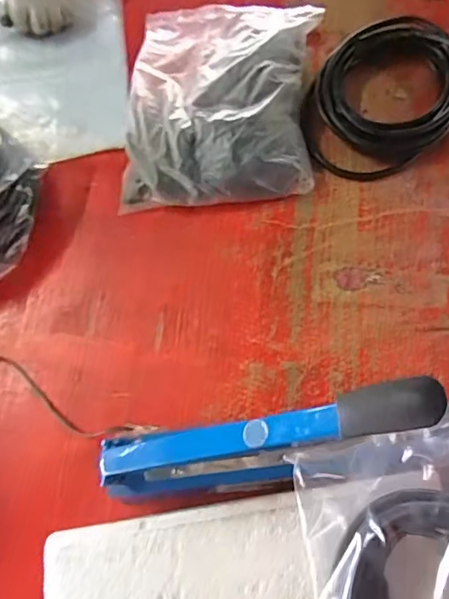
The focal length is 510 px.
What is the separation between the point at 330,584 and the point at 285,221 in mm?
471

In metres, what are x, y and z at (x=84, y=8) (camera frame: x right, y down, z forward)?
(-0.200, -0.455, 0.923)

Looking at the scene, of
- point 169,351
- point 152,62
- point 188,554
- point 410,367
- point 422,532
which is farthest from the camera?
point 152,62

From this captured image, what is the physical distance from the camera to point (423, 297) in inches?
25.37

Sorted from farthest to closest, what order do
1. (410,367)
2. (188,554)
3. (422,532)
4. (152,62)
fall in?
(152,62), (410,367), (188,554), (422,532)

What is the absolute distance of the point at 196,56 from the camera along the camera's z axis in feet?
2.760

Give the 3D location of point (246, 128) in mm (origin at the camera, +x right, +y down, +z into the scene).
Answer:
(41, -228, 722)

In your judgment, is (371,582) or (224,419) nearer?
(371,582)

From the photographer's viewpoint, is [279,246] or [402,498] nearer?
[402,498]

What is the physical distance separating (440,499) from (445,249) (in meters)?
0.354

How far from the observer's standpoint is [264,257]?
72.1 cm

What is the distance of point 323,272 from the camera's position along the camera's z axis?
27.51 inches

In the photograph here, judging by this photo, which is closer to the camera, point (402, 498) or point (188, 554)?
point (402, 498)

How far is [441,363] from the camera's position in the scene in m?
0.612

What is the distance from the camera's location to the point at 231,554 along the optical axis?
0.525m

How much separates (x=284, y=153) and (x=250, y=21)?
249 millimetres

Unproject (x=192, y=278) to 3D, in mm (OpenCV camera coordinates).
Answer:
(-33, -26, 740)

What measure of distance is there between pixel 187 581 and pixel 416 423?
30.4 centimetres

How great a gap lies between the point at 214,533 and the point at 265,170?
466 mm

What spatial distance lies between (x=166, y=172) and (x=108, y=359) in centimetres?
26.6

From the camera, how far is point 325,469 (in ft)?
1.747

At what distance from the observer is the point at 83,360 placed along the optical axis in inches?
28.45

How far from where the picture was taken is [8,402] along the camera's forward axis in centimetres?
71.0
